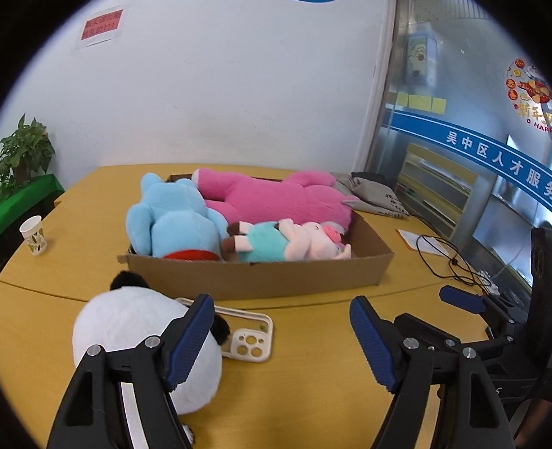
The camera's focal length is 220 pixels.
Calculate the distance from the spot at pixel (x=185, y=401) to the spot at pixel (x=299, y=209). (in cm) Return JSON.

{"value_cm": 37.6}

Estimate the distance between the camera and the spot at pixel (x=103, y=165). (in cm) Return JSON.

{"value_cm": 79.1}

The spot at pixel (x=298, y=263) is how far from the camera? (in cm) Return JSON.

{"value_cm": 30.1}

If I'm looking through this camera, how far away is the spot at pixel (x=185, y=401)? (in cm) Return JSON.

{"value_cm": 13.0}

Give the depth of the spot at pixel (x=359, y=103) relative to the camera. (in cm) Return JSON.

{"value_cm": 92.3}

